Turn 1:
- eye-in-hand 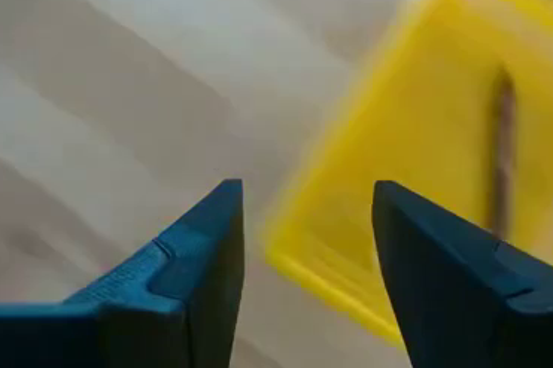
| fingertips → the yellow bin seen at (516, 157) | 13.8 cm |
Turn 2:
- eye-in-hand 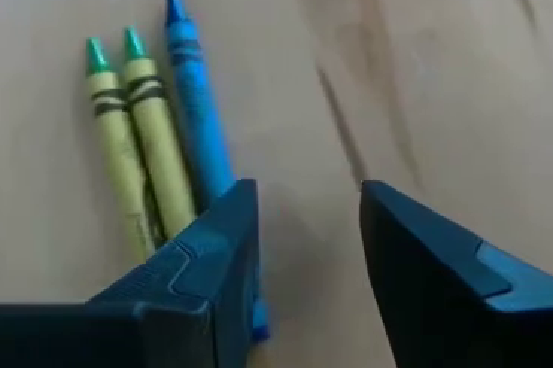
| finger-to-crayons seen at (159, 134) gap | 4.6 cm |
